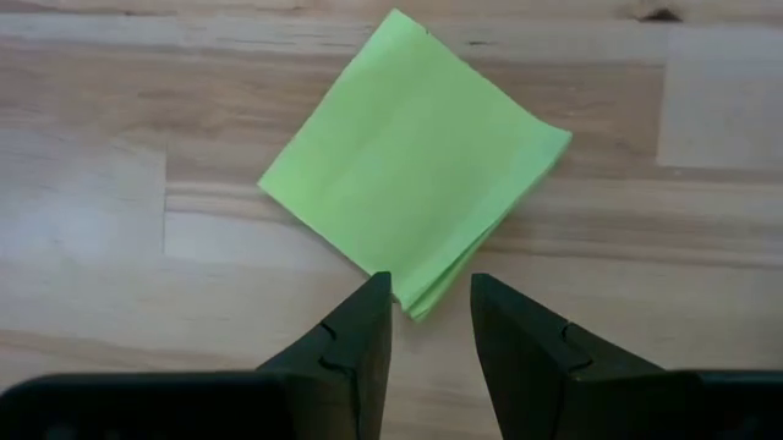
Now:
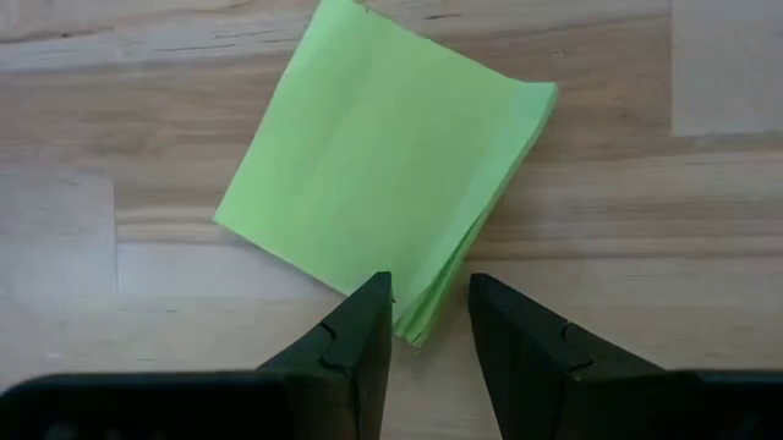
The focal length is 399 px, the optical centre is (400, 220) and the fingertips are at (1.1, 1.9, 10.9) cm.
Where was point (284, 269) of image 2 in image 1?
[314, 239]
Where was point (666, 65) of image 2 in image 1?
[657, 107]
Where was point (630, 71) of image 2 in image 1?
[628, 109]
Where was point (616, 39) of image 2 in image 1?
[619, 81]
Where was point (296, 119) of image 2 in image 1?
[344, 117]
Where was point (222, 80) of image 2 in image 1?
[277, 74]
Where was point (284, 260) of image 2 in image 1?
[314, 231]
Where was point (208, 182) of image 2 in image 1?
[254, 163]
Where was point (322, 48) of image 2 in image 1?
[378, 59]
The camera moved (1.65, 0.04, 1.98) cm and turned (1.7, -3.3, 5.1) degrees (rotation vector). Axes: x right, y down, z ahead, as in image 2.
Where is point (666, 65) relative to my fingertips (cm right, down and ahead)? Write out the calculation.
Match in image 1: (657, 107)
Lens distortion: small
Without the rotation = (657, 107) rotated by (-1.7, 3.3, -5.1) degrees = (677, 91)
Shift in y = 91 − 65 = 26 px
Pixels from centre = 91 − 220 = -129 px
Depth = (focal length × move down − pixels from centre × move ahead) ÷ shift = (399 × 0.04 − (-129) × 1.98) ÷ 26 = (15.96 − (-255.42)) ÷ 26 = 271.38 ÷ 26 = 10.4 cm
Right of the camera = (x − centre x) × depth ÷ focal length = (666 − 400) × 10.4 ÷ 399 = 6.9 cm
Down from the camera = (y − centre y) × depth ÷ focal length = (65 − 220) × 10.4 ÷ 399 = -4.0 cm
From the fingertips = (right, down, depth) − fingertips = (6.9, -4.0, 10.4) − (1.1, 1.9, 10.9) = (5.8, -5.9, -0.5) cm
Between the fingers? no
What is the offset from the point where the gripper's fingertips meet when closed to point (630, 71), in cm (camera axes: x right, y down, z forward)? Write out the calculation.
Match in image 1: (628, 109)
Lens distortion: small
Without the rotation = (628, 109) rotated by (-1.7, 3.3, -5.1) degrees = (647, 97)
Shift in y = 97 − 71 = 26 px
Pixels from centre = 97 − 220 = -123 px
Depth = (focal length × move down − pixels from centre × move ahead) ÷ shift = (399 × 0.04 − (-123) × 1.98) ÷ 26 = (15.96 − (-243.54)) ÷ 26 = 259.5 ÷ 26 = 10.0 cm
Right of the camera = (x − centre x) × depth ÷ focal length = (630 − 400) × 10.0 ÷ 399 = 5.8 cm
Down from the camera = (y − centre y) × depth ÷ focal length = (71 − 220) × 10.0 ÷ 399 = -3.7 cm
From the fingertips = (right, down, depth) − fingertips = (5.8, -3.7, 10.0) − (1.1, 1.9, 10.9) = (4.7, -5.6, -0.9) cm
Between the fingers? no
